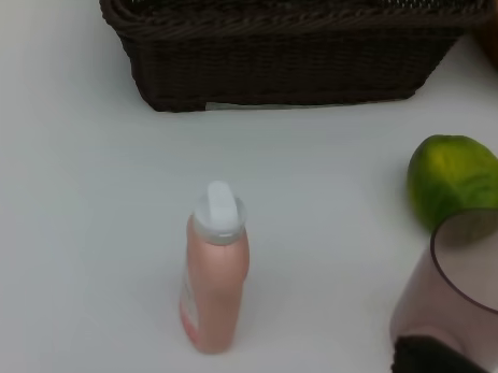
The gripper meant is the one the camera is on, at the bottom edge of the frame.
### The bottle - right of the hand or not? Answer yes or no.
yes

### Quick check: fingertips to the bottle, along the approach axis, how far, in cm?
19.8 cm

